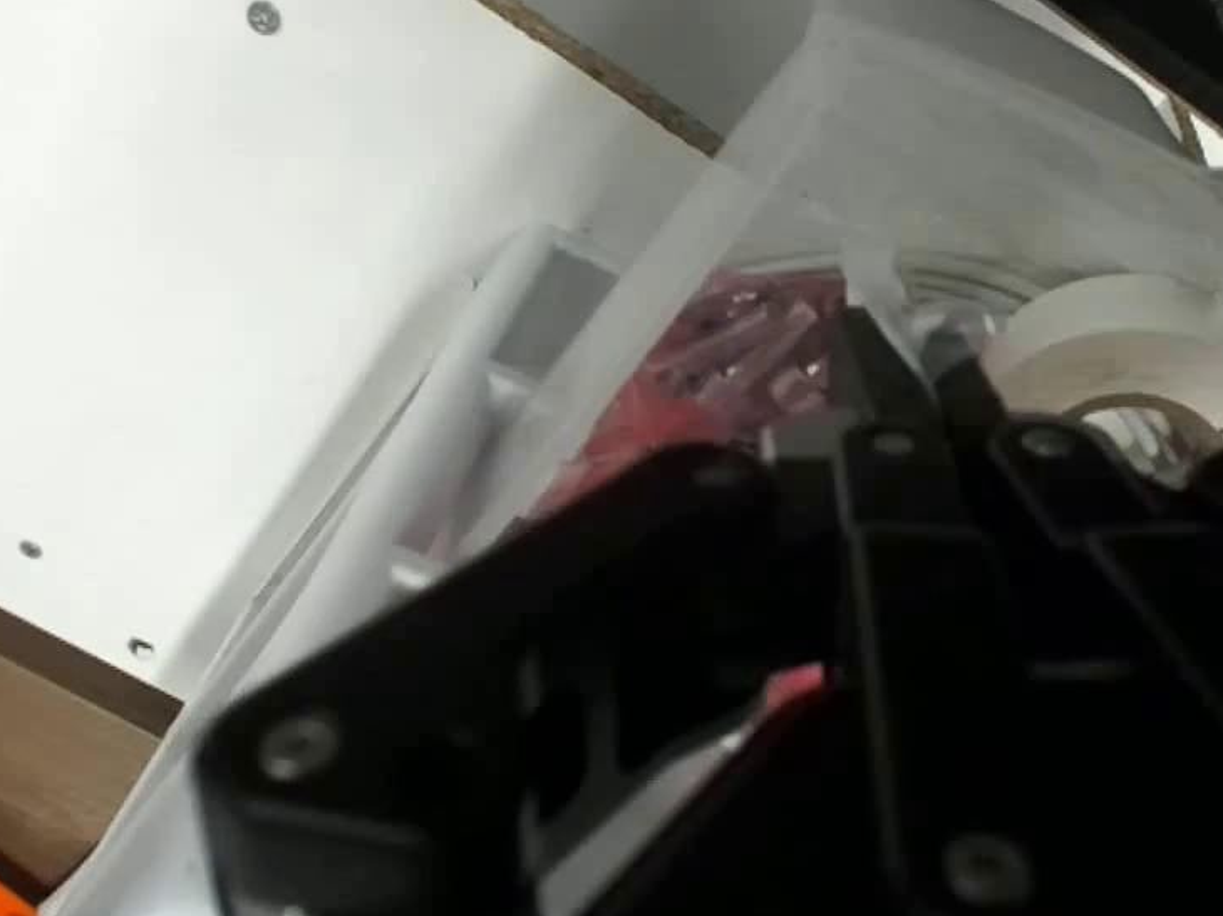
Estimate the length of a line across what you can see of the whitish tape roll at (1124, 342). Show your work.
Real size ≈ 2.0 cm
Opposite edges: (1148, 409), (1174, 279)
Size in pixels = √((1174 - 1148)² + (409 - 279)²) = 133 px
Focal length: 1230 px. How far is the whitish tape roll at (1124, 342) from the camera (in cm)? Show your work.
Distance = focal length · real size / size in pixels = 1230 · 2.0 / 133 = 18.5 cm
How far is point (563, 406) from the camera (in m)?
0.223
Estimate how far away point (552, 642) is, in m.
0.096
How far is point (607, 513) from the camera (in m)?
0.113
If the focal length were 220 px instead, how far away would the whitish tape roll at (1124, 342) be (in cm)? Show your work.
Distance = focal length · real size / size in pixels = 220 · 2.0 / 133 = 3.3 cm
